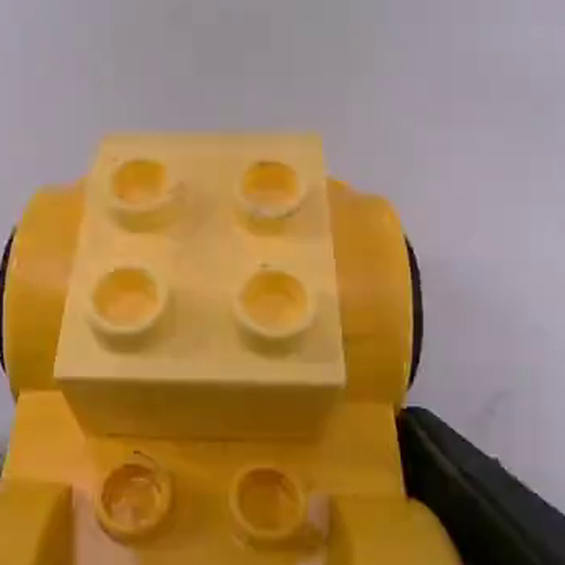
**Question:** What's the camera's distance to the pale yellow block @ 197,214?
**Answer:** Roughly 8.4 centimetres.

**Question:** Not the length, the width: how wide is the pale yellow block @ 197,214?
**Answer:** Roughly 3.2 centimetres.

